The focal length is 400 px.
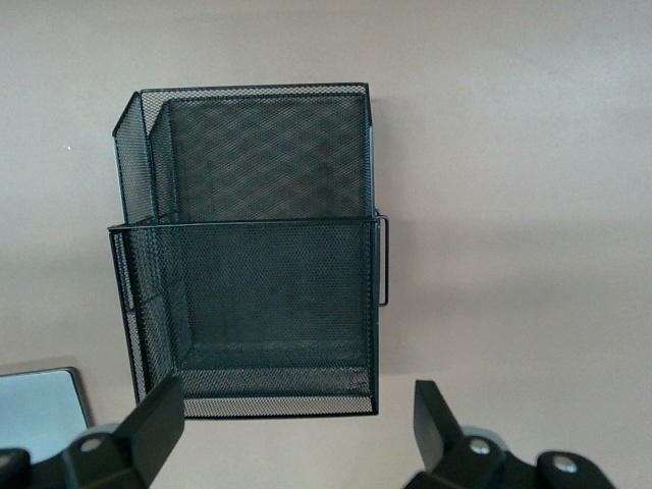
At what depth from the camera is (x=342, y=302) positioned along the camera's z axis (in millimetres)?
526

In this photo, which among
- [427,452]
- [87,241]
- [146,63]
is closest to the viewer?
[427,452]

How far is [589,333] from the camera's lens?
53.3 centimetres

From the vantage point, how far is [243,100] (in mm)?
478

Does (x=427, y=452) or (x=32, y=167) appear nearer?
(x=427, y=452)

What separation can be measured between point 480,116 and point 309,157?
215mm

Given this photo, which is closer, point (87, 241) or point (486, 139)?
point (486, 139)

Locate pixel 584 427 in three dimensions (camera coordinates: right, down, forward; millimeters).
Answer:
(368, 261, 562)

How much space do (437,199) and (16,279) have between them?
0.57 metres

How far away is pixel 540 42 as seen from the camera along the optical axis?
0.46 meters

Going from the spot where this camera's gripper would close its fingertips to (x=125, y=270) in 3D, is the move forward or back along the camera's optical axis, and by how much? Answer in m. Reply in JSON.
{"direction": "forward", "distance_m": 0.220}

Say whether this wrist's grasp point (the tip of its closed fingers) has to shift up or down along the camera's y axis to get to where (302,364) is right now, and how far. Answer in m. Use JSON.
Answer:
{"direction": "down", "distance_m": 0.093}

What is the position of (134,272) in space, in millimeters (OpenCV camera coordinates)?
(-195, 27, 395)

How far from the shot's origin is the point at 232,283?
0.52 meters

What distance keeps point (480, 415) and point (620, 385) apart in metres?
0.20

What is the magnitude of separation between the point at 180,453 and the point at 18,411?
0.783ft

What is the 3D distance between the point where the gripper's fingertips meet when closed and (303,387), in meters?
0.29

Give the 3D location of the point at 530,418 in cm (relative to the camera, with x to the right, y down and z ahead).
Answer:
(28.9, 24.7, 56.1)

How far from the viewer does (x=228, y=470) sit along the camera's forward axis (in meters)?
0.59

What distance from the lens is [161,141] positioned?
458 millimetres

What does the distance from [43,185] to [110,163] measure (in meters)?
0.10

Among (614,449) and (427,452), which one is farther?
(614,449)

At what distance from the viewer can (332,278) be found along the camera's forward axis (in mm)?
519

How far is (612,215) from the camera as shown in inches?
19.67

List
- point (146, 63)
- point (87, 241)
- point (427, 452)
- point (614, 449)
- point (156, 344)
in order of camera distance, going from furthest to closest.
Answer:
point (614, 449) → point (87, 241) → point (146, 63) → point (156, 344) → point (427, 452)

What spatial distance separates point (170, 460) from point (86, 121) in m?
0.49

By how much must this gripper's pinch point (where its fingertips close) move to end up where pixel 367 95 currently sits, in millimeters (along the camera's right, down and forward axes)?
(50, -215, 240)
